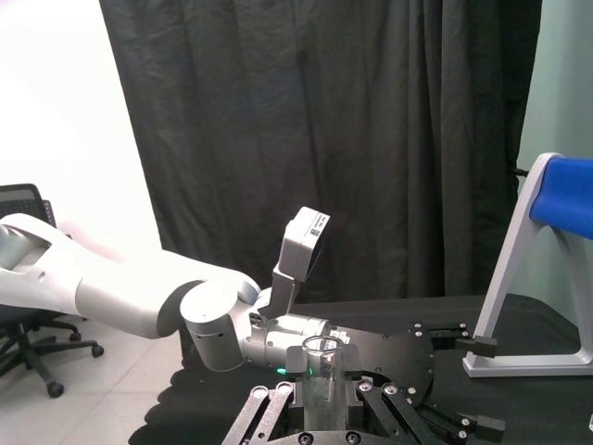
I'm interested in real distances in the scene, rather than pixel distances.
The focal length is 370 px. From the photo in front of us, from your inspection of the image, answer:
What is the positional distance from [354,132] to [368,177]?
0.145 m

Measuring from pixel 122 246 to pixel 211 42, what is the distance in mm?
1365

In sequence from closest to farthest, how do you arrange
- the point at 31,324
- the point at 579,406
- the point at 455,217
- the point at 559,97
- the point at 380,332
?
1. the point at 579,406
2. the point at 380,332
3. the point at 455,217
4. the point at 559,97
5. the point at 31,324

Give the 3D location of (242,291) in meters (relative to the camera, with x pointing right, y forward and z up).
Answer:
(-0.061, 0.385, -0.067)

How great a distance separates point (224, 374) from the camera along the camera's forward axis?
524mm

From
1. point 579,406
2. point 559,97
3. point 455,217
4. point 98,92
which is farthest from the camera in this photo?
point 98,92

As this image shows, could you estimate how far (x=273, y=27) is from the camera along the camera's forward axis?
110.2 cm

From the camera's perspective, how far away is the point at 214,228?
1.325 meters

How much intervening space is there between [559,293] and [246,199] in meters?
0.985

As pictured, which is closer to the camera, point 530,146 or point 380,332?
point 380,332

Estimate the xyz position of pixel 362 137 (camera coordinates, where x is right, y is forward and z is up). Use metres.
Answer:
(0.191, 1.111, 0.276)

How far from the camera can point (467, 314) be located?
61.3 centimetres

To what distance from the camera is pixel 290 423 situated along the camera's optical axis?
5.65 inches

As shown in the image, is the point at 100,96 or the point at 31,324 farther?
the point at 31,324

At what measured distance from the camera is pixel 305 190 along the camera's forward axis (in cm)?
120.4

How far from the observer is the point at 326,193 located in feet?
3.890

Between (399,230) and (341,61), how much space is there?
530 millimetres

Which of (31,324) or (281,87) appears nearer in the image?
(281,87)

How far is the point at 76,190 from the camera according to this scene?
2054mm

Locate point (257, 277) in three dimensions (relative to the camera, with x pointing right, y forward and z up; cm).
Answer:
(-15.6, 133.0, -17.9)

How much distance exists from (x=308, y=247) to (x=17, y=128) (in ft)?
8.083

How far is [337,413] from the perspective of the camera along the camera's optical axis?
14.3 centimetres

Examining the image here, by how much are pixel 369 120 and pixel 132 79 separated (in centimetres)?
83.0
